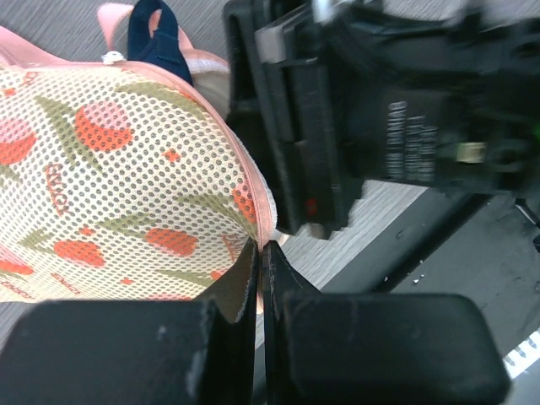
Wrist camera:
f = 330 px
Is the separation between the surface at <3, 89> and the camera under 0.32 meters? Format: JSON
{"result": true}
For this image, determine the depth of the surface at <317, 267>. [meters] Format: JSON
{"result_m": 0.25}
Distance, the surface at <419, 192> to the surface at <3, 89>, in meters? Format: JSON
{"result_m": 0.26}
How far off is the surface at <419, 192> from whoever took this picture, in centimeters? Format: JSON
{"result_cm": 24}
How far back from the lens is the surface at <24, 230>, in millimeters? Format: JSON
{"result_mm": 149}
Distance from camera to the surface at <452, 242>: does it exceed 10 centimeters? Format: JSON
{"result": true}
